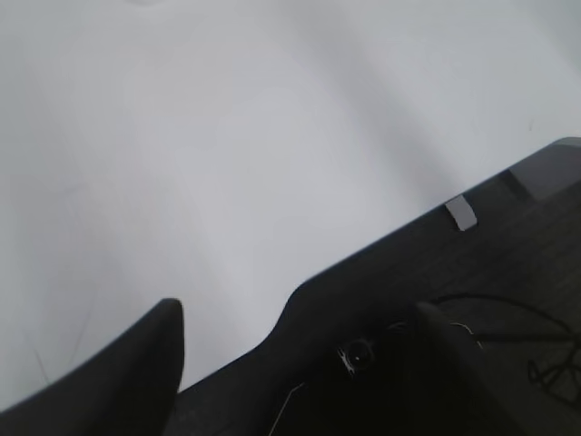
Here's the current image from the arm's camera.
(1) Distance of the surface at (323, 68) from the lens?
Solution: Looks like 44.1 cm.
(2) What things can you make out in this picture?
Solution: A white surface, dark gripper fingers, thin cords, a small light grey piece and a dark area
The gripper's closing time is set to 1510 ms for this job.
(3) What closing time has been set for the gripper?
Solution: 1510 ms
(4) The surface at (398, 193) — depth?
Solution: Roughly 40.4 cm.
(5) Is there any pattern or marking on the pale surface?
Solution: It is mostly plain, with a few faint streaks and soft shadows.
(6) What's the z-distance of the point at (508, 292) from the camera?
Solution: I'd estimate 120.2 cm.
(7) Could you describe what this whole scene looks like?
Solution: A smooth white surface fills the upper left of the view, with a dark area running along the lower right. Dark, blurry shapes that look like gripper fingers stick up from the bottom edge, and thin dark cords show at the lower right.
